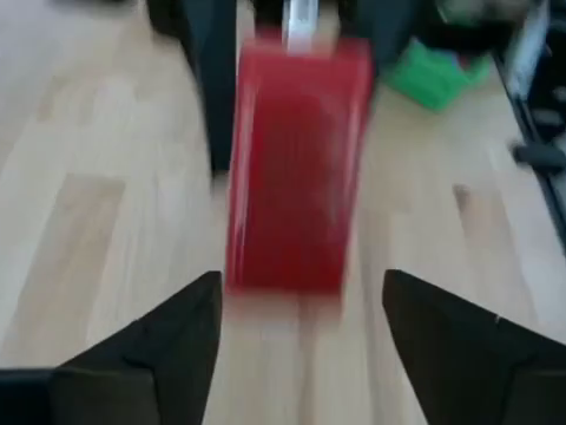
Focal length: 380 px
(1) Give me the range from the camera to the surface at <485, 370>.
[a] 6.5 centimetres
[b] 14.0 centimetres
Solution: [a] 6.5 centimetres
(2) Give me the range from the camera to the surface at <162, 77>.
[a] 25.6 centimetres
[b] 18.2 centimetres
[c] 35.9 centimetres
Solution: [c] 35.9 centimetres
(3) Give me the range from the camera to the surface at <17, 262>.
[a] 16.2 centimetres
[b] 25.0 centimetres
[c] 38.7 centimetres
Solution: [b] 25.0 centimetres
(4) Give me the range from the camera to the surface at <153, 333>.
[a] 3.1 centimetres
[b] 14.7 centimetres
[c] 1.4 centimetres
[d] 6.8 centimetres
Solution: [d] 6.8 centimetres
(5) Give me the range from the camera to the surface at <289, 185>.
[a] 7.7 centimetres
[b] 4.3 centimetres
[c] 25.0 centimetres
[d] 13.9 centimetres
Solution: [a] 7.7 centimetres
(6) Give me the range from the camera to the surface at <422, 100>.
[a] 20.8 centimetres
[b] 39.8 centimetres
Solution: [b] 39.8 centimetres
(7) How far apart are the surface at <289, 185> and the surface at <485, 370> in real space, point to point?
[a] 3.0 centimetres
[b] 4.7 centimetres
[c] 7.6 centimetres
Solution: [b] 4.7 centimetres
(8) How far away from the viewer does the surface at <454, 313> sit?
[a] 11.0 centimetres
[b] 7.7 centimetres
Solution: [b] 7.7 centimetres
